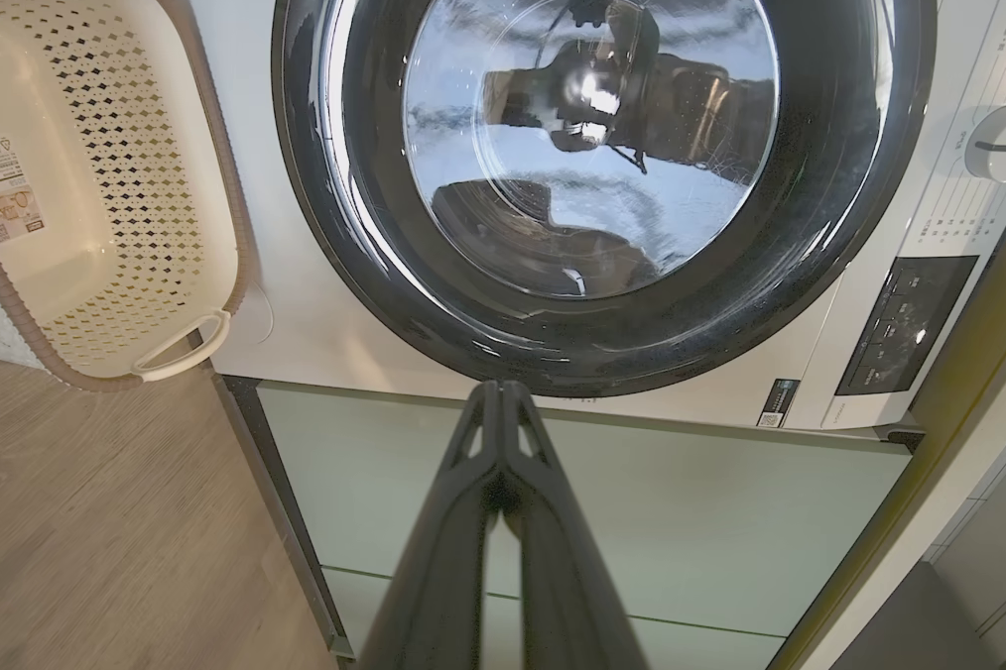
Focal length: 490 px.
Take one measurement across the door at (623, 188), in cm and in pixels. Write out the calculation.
Real span ≈ 46.9 cm
Edges: (294, 188), (896, 188)
Span in the image = 896 - 294 = 602 px
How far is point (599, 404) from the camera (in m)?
0.524
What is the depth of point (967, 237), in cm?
38.5
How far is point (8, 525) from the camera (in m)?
0.404
